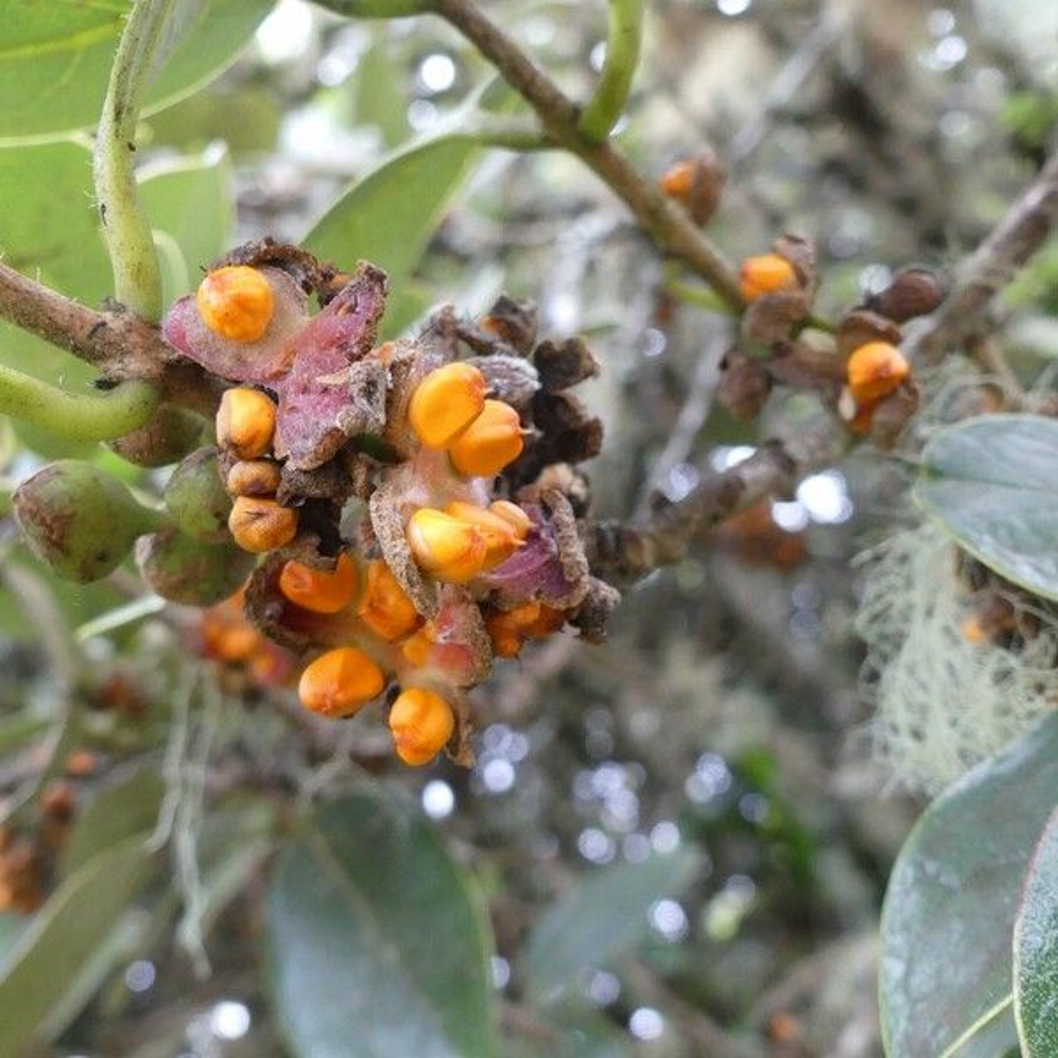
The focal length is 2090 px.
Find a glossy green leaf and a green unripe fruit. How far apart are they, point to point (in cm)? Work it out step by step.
Glossy green leaf: pixel (1039, 951), depth: about 16.3 cm
Green unripe fruit: pixel (80, 519), depth: about 17.6 cm
Offset across the image: about 8.5 cm
Depth offset = 17.6 - 16.3 = 1.3 cm
Distance = sqrt(offset across the image^2 + depth offset^2) = sqrt(8.5^2 + 1.3^2) = 8.6 cm
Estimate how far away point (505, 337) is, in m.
0.19
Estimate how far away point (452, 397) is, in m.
0.16
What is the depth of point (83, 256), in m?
0.23
